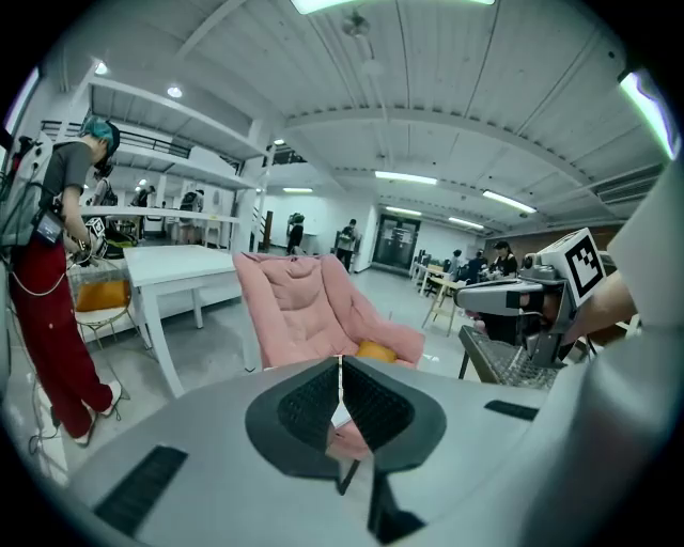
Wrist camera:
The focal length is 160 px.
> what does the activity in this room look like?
People seem to be operating or testing hand-held grippers in a large shared workspace.
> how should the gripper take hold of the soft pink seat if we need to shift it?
pinch a fabric edge gently, drag slowly
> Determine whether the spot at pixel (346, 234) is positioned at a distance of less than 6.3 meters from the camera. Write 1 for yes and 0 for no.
1
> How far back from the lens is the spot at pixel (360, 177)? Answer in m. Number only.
3.86
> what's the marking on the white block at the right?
black and white square fiducial-style tag
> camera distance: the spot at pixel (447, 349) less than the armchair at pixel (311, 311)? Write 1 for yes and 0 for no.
0
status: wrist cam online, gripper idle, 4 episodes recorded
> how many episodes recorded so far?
4 episodes
